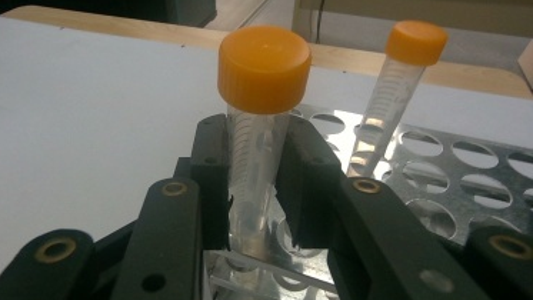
**Question:** Quick one: is the orange cap at pixel (416, 39) under 4 centimetres wide? (Y/N)
**Answer:** Y.

**Question:** Tell me the distance from the camera to the orange cap at pixel (416, 39). I need it in cm. No need to be exact. Digits only.
**Answer:** 12

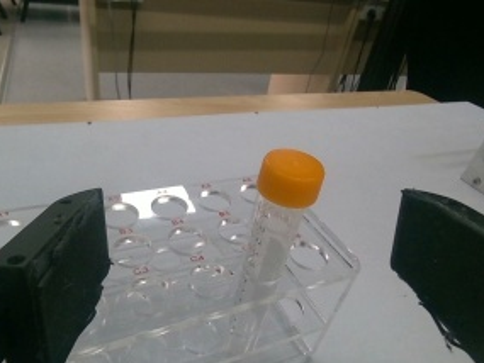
**Question:** Tell me the distance from the camera to the orange cap. I need it in cm. No need to be exact. Digits only.
**Answer:** 12

